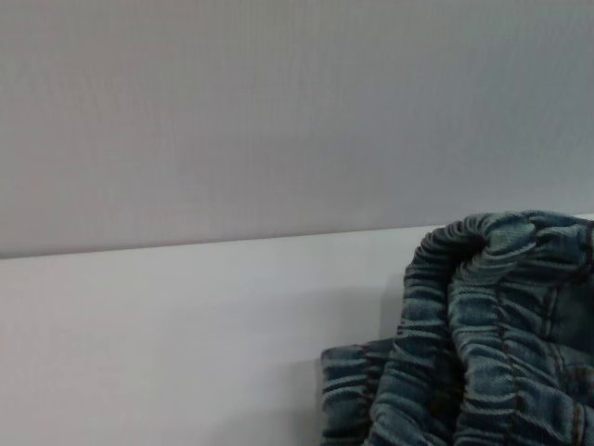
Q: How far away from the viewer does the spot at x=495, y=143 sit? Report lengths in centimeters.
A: About 31.4 cm.
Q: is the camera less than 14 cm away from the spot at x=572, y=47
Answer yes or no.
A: No.
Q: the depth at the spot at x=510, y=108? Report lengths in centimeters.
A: Depth: 29.5 cm.
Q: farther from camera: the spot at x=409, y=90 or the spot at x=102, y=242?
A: I'd go with the spot at x=102, y=242.
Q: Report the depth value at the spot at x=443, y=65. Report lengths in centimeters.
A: Roughly 27.1 cm.
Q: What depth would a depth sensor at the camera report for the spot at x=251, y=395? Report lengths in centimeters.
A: About 29.5 cm.
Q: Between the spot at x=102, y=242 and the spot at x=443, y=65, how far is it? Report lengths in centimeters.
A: The distance is about 22.5 cm.
